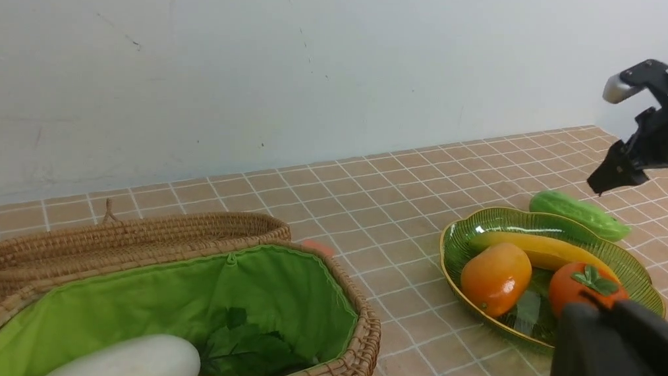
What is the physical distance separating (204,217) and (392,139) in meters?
0.364

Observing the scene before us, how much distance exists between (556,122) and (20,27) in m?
0.873

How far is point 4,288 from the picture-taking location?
0.492 meters

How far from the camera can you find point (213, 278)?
0.492 meters

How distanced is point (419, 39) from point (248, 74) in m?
0.260

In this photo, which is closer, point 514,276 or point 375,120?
point 514,276

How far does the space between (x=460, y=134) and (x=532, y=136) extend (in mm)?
161

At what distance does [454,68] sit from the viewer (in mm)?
918

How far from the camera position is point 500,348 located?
593 mm

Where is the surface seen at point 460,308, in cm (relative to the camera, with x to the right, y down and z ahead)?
(13.8, 13.1, 64.0)

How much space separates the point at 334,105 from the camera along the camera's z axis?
85.3 cm

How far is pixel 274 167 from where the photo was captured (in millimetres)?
854

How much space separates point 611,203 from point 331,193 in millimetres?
429

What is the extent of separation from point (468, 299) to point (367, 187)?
0.269 m

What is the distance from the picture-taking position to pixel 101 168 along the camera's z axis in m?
0.755

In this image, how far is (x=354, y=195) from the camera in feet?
2.671

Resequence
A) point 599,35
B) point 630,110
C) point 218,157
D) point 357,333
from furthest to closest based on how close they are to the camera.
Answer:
point 630,110 > point 599,35 > point 218,157 > point 357,333

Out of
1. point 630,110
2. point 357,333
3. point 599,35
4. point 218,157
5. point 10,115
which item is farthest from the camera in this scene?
point 630,110

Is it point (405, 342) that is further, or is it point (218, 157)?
point (218, 157)

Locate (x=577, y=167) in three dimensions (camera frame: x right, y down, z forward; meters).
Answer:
(0.406, -0.034, 0.974)

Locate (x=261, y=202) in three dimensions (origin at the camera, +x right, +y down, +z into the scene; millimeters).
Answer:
(-92, 19, 771)

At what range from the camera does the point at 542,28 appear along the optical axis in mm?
957

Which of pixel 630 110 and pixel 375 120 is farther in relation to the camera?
pixel 630 110
